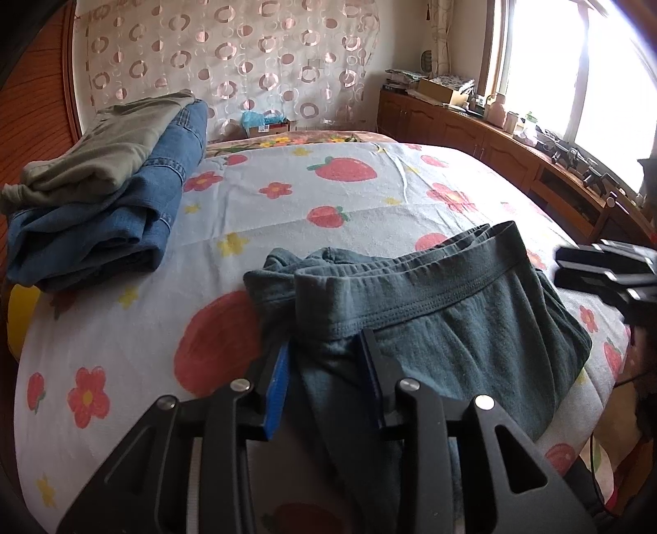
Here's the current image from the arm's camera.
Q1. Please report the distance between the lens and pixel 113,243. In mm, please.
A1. Roughly 121 millimeters

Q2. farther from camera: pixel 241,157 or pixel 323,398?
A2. Pixel 241,157

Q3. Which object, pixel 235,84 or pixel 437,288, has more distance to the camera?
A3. Pixel 235,84

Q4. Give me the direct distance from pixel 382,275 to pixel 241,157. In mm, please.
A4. Roughly 284 millimeters

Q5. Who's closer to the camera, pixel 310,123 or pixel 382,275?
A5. Pixel 382,275

